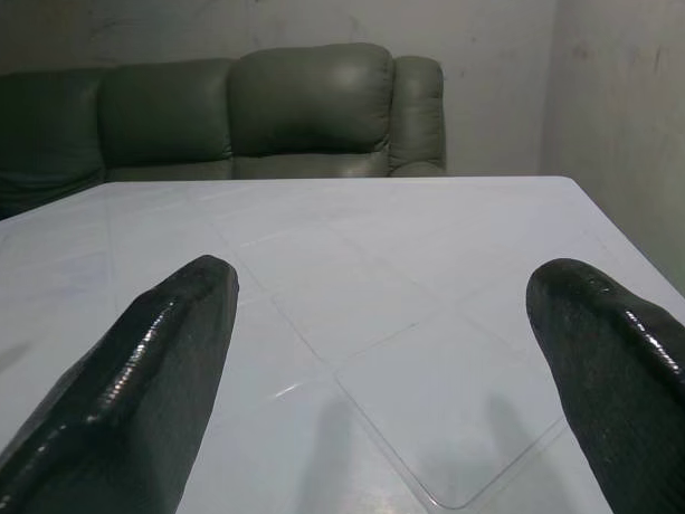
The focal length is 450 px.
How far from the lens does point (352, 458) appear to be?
20.7cm

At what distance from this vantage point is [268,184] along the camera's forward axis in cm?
74.1

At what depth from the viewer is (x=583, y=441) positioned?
8.1 cm

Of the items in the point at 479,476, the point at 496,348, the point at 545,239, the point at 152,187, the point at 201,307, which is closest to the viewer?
the point at 201,307

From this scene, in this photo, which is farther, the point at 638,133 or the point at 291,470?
the point at 638,133

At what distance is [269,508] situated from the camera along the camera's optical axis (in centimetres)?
18.5

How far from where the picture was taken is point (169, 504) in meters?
0.069

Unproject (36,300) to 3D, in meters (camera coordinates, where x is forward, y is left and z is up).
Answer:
(0.372, 0.248, -0.035)

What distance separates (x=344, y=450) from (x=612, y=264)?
290 mm

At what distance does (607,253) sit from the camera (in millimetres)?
400

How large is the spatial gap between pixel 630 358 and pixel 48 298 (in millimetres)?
415

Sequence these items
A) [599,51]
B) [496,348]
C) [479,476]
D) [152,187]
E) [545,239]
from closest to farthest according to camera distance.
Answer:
[479,476]
[496,348]
[545,239]
[152,187]
[599,51]

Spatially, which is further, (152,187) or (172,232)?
(152,187)

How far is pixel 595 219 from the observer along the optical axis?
0.479 metres

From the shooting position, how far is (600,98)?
1010mm

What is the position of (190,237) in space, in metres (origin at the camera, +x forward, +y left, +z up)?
(0.499, 0.166, 0.021)

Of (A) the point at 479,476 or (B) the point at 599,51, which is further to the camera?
(B) the point at 599,51

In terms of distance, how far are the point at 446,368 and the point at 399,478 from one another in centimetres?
8.2

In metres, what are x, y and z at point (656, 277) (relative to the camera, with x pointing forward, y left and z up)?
(0.354, -0.244, -0.016)

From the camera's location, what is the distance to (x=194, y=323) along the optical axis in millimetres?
76

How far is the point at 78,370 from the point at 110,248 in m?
0.466

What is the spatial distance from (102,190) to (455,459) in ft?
2.448

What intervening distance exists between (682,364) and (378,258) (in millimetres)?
353
